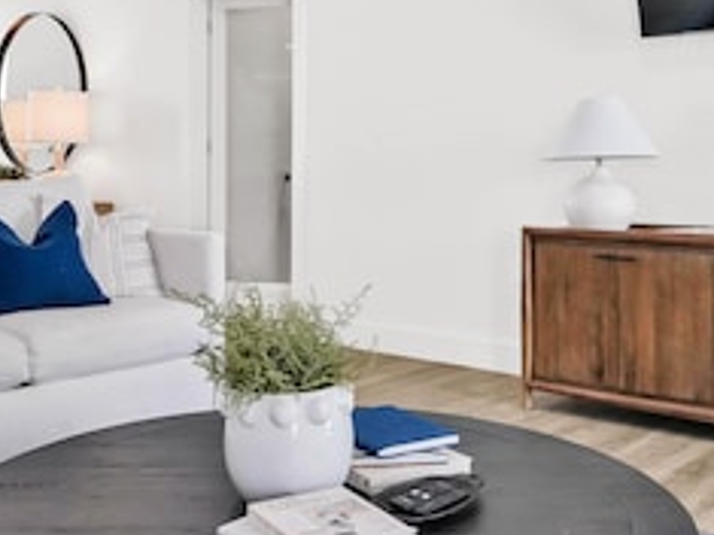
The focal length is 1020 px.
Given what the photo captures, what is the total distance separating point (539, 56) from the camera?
4.25 meters

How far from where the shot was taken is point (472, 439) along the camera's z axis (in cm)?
201

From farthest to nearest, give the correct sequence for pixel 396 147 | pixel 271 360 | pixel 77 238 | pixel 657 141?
1. pixel 396 147
2. pixel 657 141
3. pixel 77 238
4. pixel 271 360

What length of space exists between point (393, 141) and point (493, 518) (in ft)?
10.8

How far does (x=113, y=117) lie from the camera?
242 inches

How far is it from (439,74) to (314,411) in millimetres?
3214

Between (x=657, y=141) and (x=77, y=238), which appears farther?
(x=657, y=141)

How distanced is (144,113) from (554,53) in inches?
107

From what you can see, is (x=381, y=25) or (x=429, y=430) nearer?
(x=429, y=430)

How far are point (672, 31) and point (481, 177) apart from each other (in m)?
1.02

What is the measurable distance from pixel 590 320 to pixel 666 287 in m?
0.31

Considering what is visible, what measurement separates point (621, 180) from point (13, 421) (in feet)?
8.17

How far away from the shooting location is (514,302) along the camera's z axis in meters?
4.40

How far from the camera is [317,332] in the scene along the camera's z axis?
1.61 metres

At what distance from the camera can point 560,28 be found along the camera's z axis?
4189 mm

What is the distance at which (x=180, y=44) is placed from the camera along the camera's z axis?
5.71m

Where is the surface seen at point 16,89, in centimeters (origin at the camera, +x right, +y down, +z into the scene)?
(-229, -120, 670)

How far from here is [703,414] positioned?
11.4 ft

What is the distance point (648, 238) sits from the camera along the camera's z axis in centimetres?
353

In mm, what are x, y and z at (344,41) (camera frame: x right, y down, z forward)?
(-62, -1104, 4914)

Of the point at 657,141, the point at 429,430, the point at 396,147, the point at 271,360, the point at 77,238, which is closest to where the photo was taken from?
the point at 271,360

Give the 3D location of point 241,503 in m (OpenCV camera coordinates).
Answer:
(-0.18, 0.37, 1.64)
